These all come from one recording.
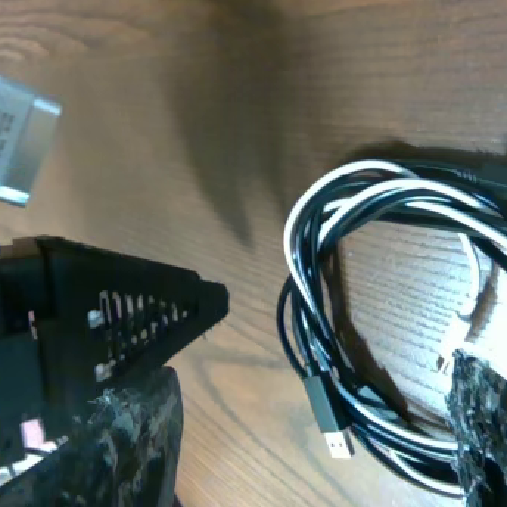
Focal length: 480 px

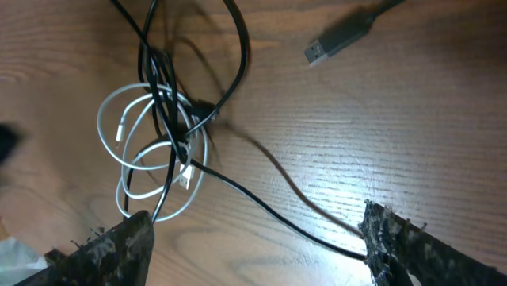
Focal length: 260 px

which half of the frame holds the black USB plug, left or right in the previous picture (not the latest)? Right
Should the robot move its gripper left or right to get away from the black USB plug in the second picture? Left
